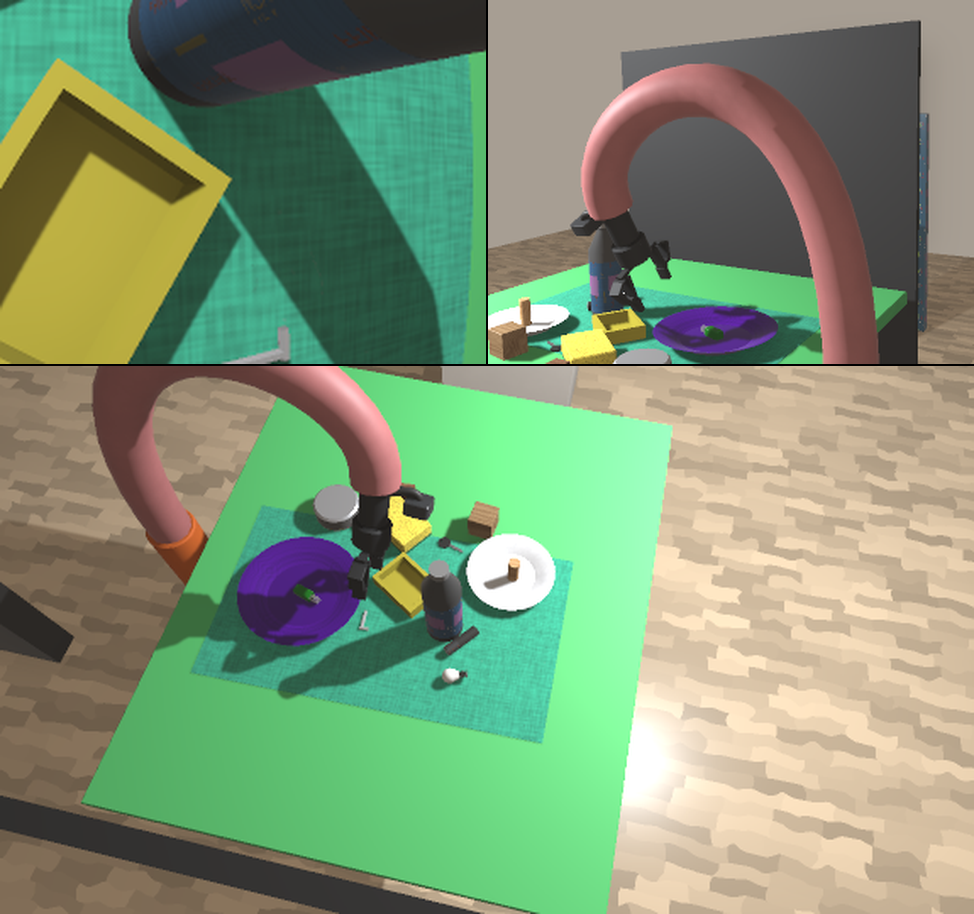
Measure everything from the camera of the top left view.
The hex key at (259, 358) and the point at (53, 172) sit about 11.7 cm from each other.
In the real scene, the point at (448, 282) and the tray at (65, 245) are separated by 21.3 cm, point to point.
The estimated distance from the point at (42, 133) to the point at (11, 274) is 5.1 cm.
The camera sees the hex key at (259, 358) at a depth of 21.9 cm.
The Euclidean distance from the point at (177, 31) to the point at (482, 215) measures 23.1 cm.
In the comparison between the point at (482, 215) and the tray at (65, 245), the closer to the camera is the tray at (65, 245).
